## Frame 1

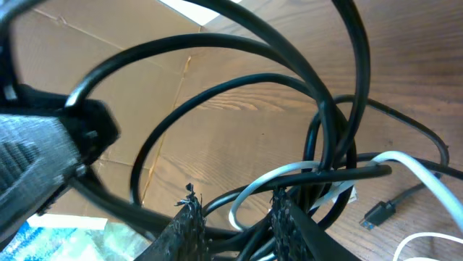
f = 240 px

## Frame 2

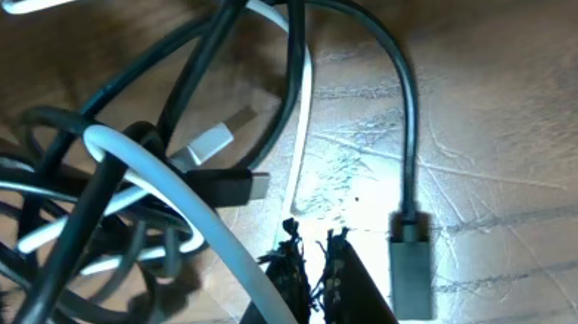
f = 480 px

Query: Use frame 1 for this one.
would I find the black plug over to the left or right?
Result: Right.
